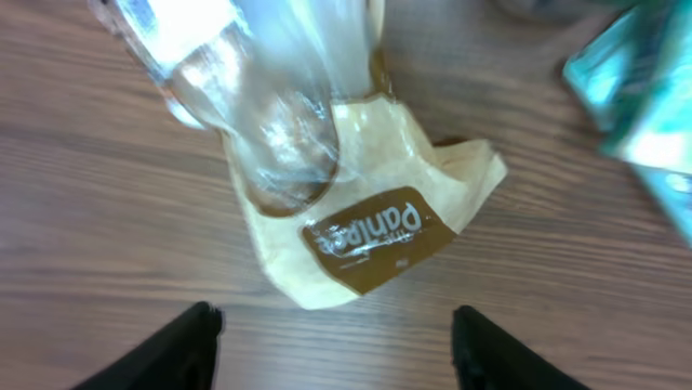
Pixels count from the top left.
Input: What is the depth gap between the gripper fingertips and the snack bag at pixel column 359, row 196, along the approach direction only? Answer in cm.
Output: 8.1 cm.
